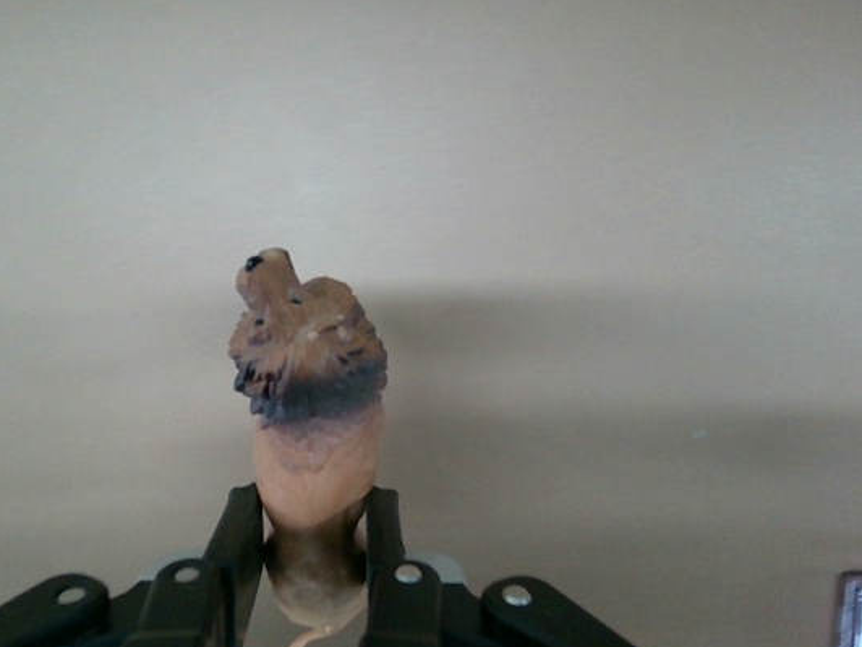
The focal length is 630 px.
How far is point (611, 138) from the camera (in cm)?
29.1
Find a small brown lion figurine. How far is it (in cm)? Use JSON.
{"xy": [305, 347], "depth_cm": 12.3}
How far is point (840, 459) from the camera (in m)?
0.302
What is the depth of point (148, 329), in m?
0.305
